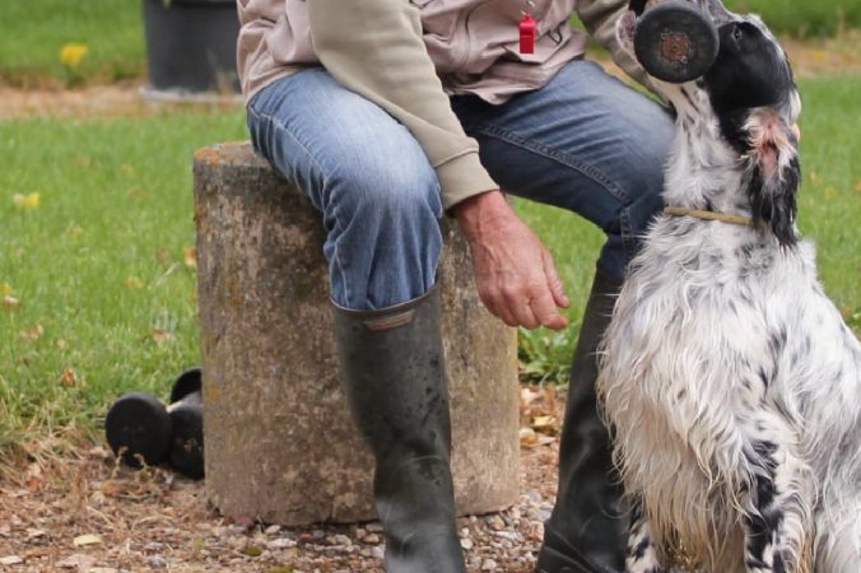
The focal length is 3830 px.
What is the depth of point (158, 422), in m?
8.65
